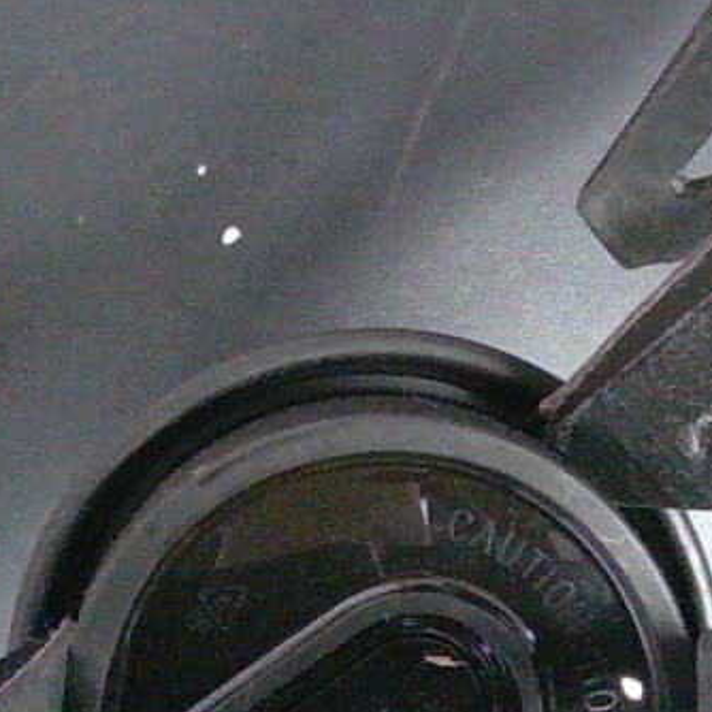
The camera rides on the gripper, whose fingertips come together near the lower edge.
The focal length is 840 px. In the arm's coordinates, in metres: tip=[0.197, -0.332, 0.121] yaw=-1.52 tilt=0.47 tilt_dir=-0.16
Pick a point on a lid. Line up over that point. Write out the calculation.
Lid: at (367, 687)
Going straight down, the gripper lands at: (395, 683)
Offset right in the image ~ -0.003 m
Offset up in the image ~ 0.001 m
Image right, in the arm's axes = (cos(yaw), sin(yaw)) = (cos(-1.52), sin(-1.52)) = (0.051, -0.999)
Image up, in the arm's axes = (-sin(yaw), cos(yaw)) = (0.999, 0.051)
Move = offset right * image right + offset up * image up = -0.003 * (0.051, -0.999) + 0.001 * (0.999, 0.051) = (0.001, 0.003) m
Goal = tip + move = (0.197, -0.332) + (0.001, 0.003) = (0.198, -0.329) m
Distance to move = sqrt(0.001**2 + 0.003**2) = 0.003 m
Already lined up (within 0.02 m)? 0.003 < 0.02, so yes
